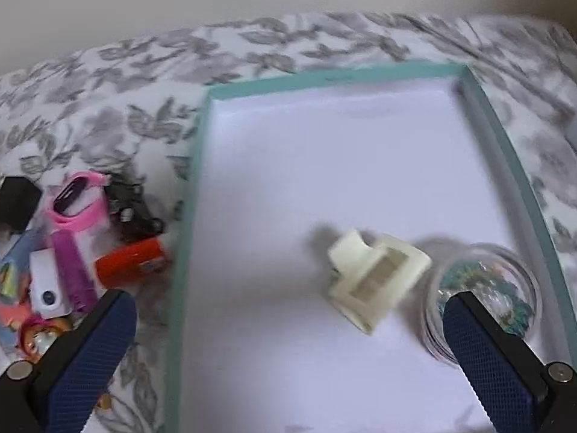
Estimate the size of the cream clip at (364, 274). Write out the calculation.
Physical span ≈ 5.1 cm
Opposite edges: (336, 309), (396, 238)
Span in pixels = √((396 - 336)² + (309 - 238)²) = 93 px
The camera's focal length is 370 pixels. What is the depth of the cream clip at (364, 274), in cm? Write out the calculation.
Distance = focal length · physical span / span in pixels = 370 · 5.1 / 93 = 20.3 cm
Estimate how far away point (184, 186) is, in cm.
28.4
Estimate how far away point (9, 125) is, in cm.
39.3
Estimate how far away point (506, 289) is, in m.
0.168
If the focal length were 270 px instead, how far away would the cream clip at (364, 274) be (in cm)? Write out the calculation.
Distance = focal length · physical span / span in pixels = 270 · 5.1 / 93 = 14.8 cm
